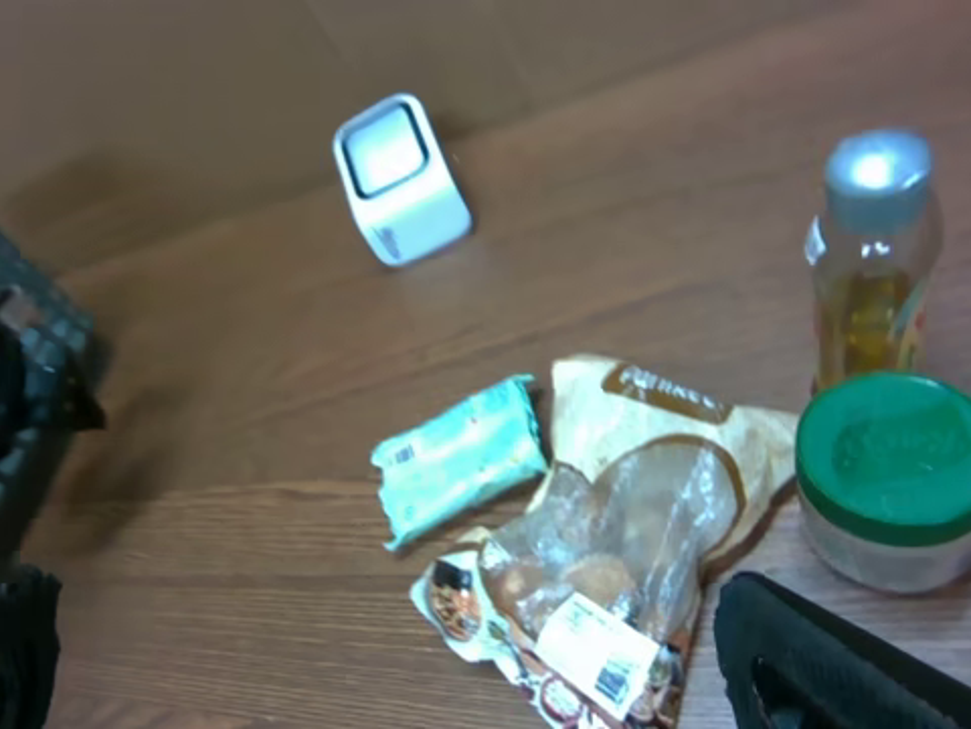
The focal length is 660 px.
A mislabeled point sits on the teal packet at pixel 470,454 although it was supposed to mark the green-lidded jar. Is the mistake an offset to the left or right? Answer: Left
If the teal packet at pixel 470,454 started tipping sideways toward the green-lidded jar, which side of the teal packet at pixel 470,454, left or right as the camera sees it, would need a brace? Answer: Right
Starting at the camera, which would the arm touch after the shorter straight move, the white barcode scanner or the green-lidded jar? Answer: The green-lidded jar
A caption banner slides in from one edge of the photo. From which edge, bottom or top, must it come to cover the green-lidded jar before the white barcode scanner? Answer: Bottom
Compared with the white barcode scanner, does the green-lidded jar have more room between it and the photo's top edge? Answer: Yes
